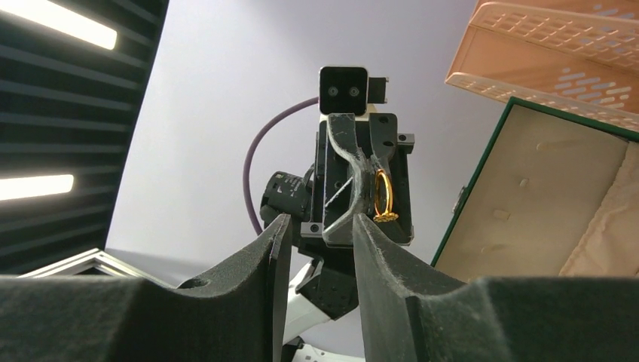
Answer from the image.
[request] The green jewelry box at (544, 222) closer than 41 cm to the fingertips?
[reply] Yes
